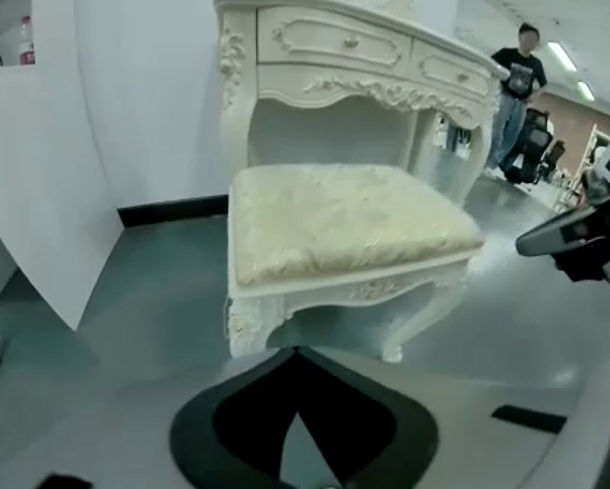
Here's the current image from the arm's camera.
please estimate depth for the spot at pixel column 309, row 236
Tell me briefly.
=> 23.2 cm or so.
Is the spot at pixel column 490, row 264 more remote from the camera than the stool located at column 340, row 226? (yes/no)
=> Yes.
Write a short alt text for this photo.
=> A cushioned stool stands in front of an ornate white dressing table in a room with a grey-green floor.
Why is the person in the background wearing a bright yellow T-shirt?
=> The T-shirt is black, not yellow.
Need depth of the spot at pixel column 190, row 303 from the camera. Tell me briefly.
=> 63.5 cm, roughly.
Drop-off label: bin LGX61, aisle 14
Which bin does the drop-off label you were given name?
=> The label names bin LGX61.
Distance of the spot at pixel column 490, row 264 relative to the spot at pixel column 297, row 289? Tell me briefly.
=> approx 105.1 cm
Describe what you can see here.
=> A cream-cushioned stool with curved legs sits before a carved white table with drawers, while a person in a dark T-shirt and jeans stands in the background at the right.
